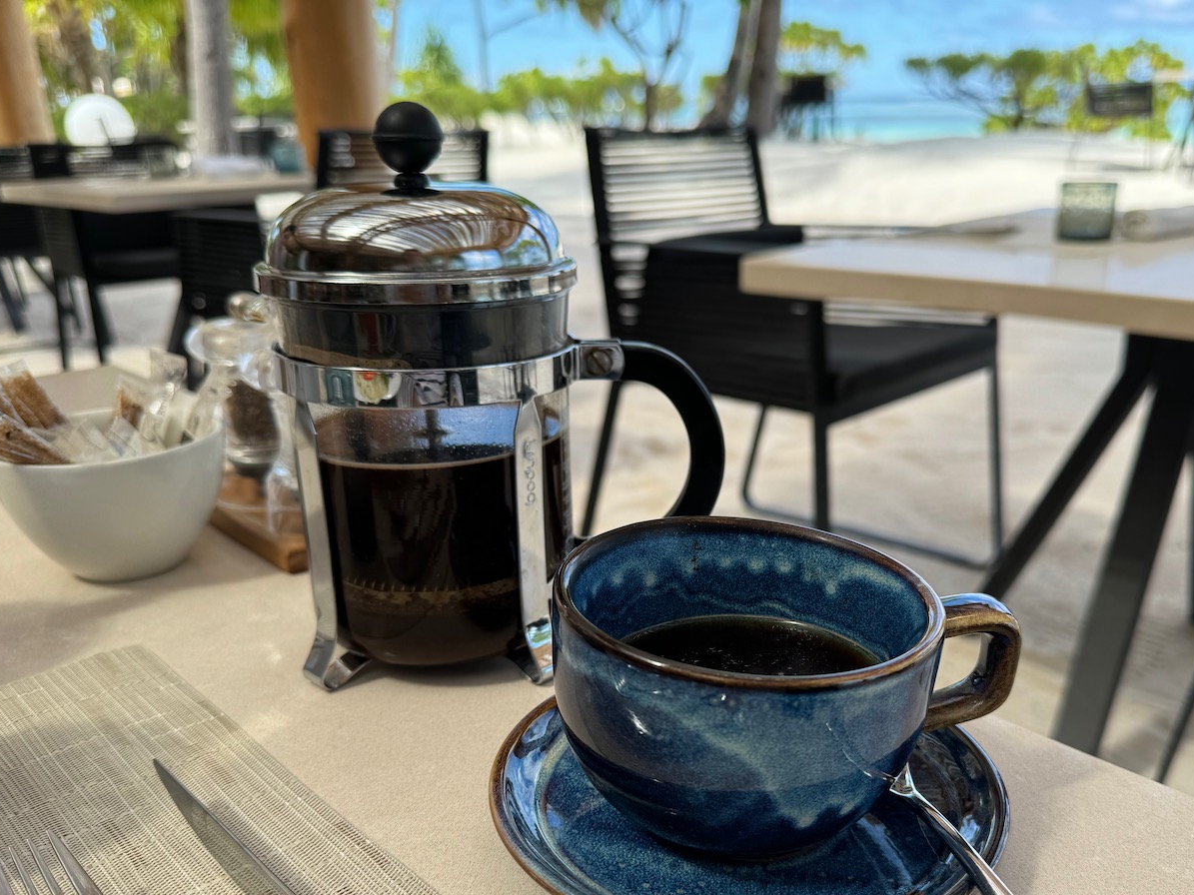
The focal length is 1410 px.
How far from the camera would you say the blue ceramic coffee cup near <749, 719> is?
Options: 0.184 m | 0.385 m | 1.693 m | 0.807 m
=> 0.385 m
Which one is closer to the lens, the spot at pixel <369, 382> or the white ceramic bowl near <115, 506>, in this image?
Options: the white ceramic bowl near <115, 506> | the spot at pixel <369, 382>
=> the spot at pixel <369, 382>
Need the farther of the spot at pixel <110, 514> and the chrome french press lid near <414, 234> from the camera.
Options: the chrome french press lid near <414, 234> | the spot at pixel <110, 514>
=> the spot at pixel <110, 514>
